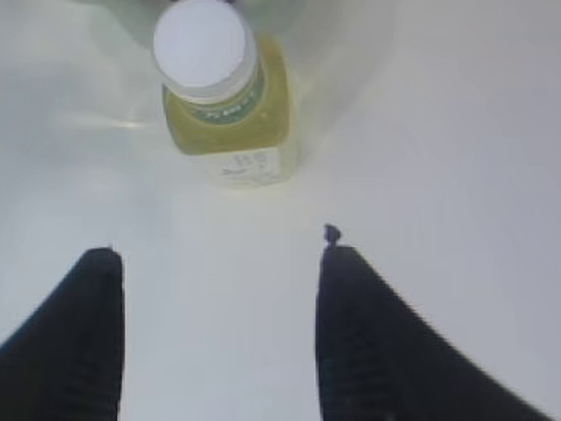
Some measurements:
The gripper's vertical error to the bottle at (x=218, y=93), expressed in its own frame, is 29 mm down.
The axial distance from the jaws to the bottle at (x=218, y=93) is 176 mm.
